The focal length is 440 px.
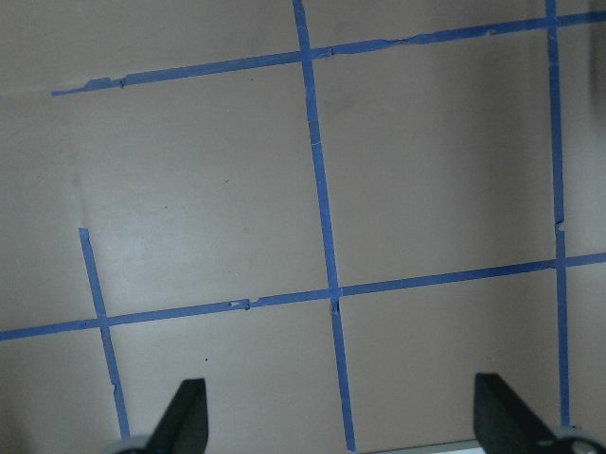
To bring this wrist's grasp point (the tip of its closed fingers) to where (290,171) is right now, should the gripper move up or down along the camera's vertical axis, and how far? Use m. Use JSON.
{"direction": "up", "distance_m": 0.113}

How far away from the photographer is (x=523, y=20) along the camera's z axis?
0.42 m

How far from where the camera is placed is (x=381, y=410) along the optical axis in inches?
19.15

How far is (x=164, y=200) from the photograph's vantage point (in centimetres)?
44.5

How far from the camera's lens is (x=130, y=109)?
0.43m

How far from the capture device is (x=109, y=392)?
0.48m

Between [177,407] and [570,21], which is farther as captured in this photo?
[570,21]

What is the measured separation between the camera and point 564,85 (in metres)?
0.43

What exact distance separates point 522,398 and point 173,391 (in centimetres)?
38.3

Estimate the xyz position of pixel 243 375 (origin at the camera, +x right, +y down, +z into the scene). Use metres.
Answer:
(-0.066, 0.162, 0.478)

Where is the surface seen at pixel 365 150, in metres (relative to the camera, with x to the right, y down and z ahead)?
(0.061, -0.076, 0.439)

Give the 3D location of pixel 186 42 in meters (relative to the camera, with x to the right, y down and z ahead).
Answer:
(-0.114, -0.177, 0.420)

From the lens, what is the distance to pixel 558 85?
0.43 m

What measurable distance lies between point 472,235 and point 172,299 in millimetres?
319

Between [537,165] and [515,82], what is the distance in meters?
0.08

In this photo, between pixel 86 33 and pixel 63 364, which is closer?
pixel 86 33

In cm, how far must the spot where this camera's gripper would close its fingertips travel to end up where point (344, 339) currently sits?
31.9

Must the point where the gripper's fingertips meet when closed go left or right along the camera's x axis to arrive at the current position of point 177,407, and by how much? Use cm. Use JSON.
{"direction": "left", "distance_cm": 4.8}

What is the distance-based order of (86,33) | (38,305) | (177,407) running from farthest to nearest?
(38,305) > (86,33) > (177,407)

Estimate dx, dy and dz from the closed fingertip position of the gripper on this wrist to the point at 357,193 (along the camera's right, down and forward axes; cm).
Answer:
(4.1, -9.2, 28.6)

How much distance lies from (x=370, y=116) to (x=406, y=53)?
68 millimetres

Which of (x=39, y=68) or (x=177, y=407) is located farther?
(x=39, y=68)

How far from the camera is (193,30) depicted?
0.42 meters

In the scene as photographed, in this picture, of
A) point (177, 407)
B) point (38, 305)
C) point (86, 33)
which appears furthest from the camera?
point (38, 305)

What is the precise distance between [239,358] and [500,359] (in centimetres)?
28.3

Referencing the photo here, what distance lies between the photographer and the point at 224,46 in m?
0.42

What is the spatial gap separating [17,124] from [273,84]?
25.5 cm
